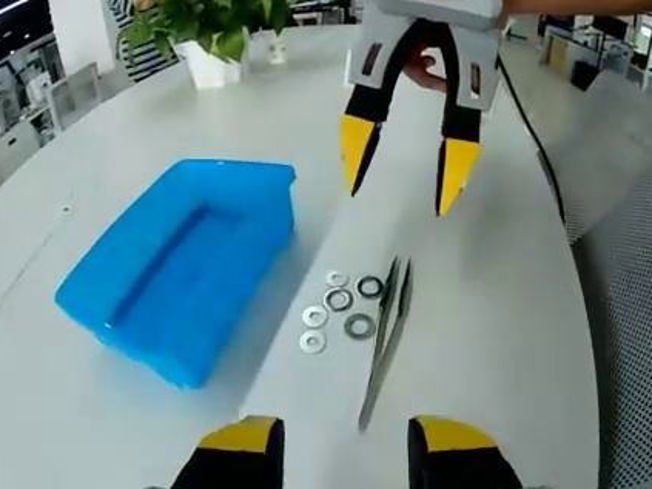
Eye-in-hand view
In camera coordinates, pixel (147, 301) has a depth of 219 millimetres.
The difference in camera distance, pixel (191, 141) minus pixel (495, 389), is 275 millimetres.
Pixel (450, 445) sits 80 millimetres from the camera.
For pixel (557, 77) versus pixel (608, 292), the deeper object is pixel (557, 77).
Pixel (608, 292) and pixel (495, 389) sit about 151 millimetres from each other.
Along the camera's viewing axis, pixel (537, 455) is 120 millimetres out.
